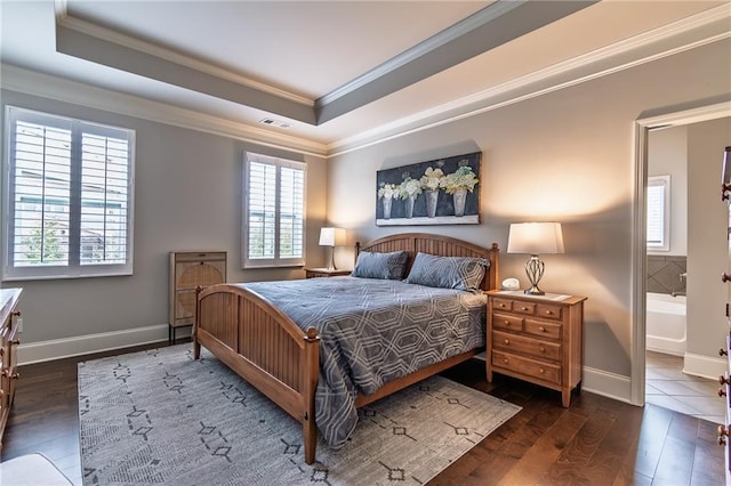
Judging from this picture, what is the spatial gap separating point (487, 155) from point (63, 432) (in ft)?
13.4

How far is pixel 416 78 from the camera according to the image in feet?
11.1

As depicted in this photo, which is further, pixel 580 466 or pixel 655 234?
pixel 655 234

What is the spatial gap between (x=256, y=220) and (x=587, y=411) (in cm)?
422

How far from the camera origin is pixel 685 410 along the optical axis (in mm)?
2514

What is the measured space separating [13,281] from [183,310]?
1491mm

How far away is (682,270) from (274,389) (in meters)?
5.24

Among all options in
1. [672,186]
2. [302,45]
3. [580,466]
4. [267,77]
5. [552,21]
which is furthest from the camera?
[672,186]

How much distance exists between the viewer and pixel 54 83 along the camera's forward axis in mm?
3391

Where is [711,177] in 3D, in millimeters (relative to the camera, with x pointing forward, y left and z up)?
(3123, -3134, 596)

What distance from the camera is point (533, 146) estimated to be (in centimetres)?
326

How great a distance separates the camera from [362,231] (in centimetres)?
512

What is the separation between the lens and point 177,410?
2447mm

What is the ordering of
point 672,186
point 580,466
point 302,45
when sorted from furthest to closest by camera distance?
1. point 672,186
2. point 302,45
3. point 580,466

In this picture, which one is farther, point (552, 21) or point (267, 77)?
point (267, 77)

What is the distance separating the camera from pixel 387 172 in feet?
15.2

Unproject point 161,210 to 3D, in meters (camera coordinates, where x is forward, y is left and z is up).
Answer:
(4.08, 2.42, 0.39)

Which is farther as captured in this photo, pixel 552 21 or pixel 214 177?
pixel 214 177

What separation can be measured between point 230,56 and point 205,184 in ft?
5.39

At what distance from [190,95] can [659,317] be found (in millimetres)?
5665

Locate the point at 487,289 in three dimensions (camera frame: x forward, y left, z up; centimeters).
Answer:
(350, -124, -47)

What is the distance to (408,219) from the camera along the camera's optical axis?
4391mm

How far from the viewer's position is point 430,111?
13.5 feet
